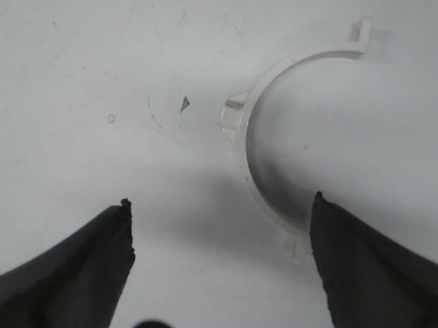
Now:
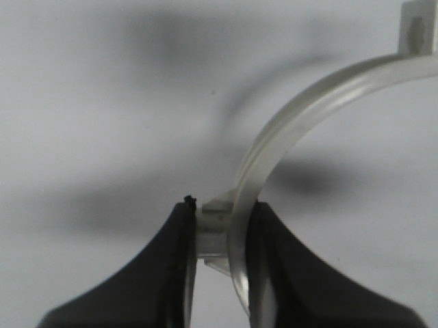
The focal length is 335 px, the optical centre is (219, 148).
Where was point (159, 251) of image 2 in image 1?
on the gripper
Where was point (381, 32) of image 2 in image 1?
out of view
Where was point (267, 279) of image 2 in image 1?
on the gripper
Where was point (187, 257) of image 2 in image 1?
on the gripper
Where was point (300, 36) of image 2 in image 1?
out of view
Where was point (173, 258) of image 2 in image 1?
on the gripper
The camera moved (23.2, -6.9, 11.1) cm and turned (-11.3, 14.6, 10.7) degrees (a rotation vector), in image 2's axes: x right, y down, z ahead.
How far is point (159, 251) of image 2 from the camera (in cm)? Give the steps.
Same point in image 1: it moves with the camera, so can't triangulate
Depth ≈ 8.7 cm
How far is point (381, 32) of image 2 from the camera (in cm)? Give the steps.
Same point in image 1: out of view, so can't triangulate
Depth ≈ 16.7 cm
